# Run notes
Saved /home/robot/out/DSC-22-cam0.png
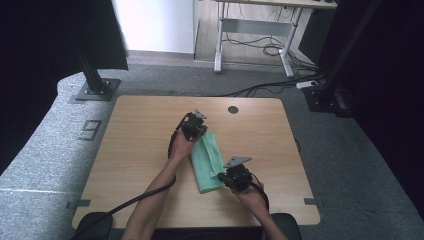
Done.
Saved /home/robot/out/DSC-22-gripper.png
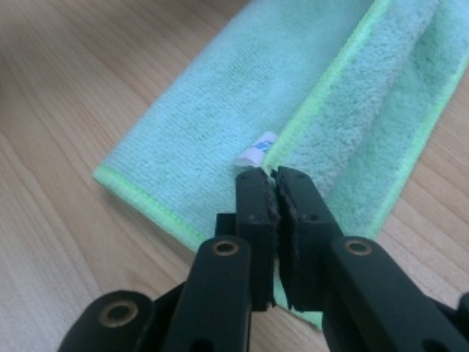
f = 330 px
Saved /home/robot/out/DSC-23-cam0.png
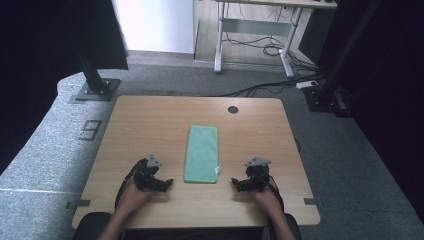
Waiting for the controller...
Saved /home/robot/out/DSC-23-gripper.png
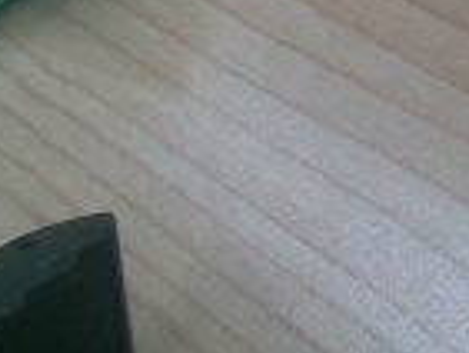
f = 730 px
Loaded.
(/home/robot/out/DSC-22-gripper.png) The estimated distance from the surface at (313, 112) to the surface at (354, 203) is 0.042m.
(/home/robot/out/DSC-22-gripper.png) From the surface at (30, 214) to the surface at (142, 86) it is 0.086m.
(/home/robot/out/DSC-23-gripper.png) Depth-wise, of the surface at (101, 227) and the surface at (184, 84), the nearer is the surface at (101, 227).
